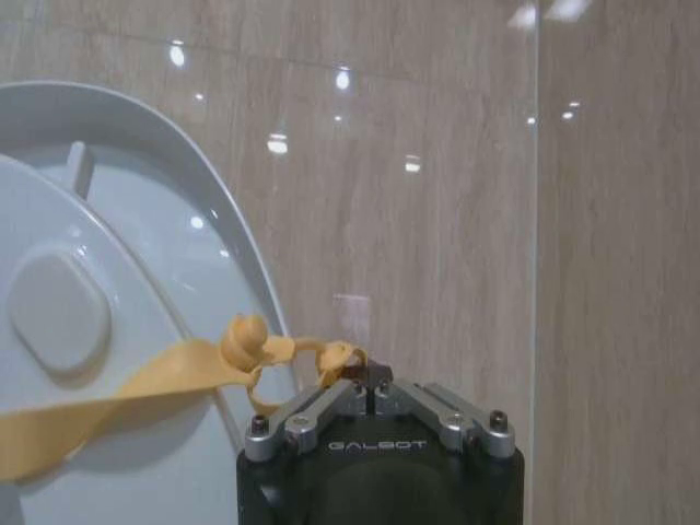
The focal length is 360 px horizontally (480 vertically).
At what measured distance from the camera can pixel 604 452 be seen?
0.389 meters

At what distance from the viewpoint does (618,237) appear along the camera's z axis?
15.57 inches

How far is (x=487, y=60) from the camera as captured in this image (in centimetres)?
57.9

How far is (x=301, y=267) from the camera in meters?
0.520

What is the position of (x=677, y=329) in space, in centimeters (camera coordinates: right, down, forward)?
(29.6, 4.4, 32.0)

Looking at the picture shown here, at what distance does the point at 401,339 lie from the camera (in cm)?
51.9

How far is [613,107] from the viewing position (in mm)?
419

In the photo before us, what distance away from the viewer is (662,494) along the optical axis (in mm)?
321

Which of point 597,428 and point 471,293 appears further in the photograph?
point 471,293

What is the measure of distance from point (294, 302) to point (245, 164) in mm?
172

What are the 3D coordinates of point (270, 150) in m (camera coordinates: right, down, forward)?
(-0.127, -0.132, 0.535)

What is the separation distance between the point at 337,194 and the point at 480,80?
27.6 cm

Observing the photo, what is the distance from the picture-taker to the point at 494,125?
1.865 feet

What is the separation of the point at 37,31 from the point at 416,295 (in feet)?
2.067

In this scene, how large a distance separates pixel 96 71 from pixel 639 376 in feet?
2.472

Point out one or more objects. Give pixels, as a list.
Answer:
- strap [163, 377]
